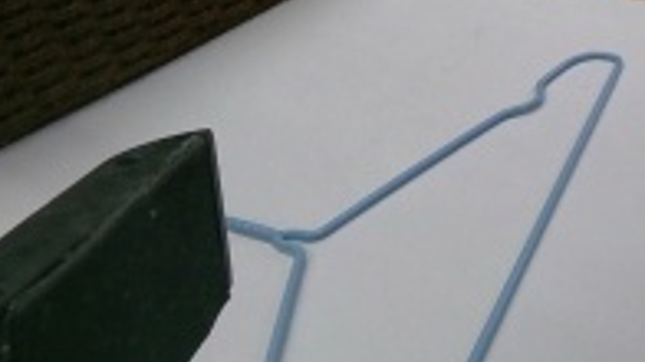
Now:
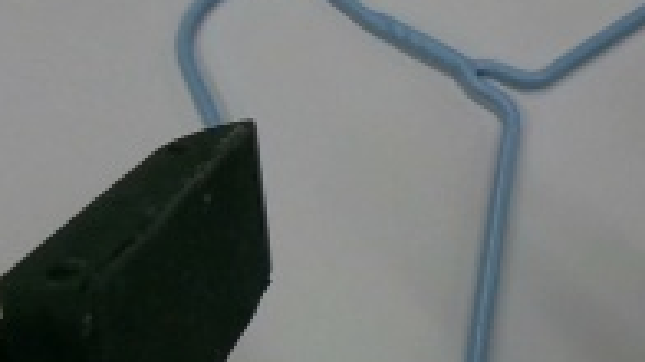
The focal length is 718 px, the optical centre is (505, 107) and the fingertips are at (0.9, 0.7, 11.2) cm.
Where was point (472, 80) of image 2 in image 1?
[279, 242]
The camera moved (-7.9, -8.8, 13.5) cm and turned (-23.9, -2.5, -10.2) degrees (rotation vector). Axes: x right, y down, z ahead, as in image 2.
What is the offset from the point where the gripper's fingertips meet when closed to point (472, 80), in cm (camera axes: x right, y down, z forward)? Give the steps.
In image 1: (279, 242)
Lens distortion: small
Without the rotation = (279, 242) rotated by (23.9, 2.5, 10.2) degrees = (316, -101)
Disparity in y = -101 - 80 = -181 px
Pixels from centre = -101 - 107 = -208 px
Depth = (focal length * move down - pixels from centre * move ahead) / disparity = (718 * (-8.8) - (-208) * 13.5) / (-181) = (-6318.4 - (-2808)) / (-181) = -3510.4 / (-181) = 19.4 cm
Right of the camera = (x - centre x) * depth / focal length = (472 - 505) * 19.4 / 718 = -0.9 cm
Down from the camera = (y - centre y) * depth / focal length = (80 - 107) * 19.4 / 718 = -0.7 cm
Offset = (right, down, depth) - fingertips = (-0.9, -0.7, 19.4) - (0.9, 0.7, 11.2) = (-1.8, -1.4, 8.2) cm
Would closing now pinch that exact spot? no
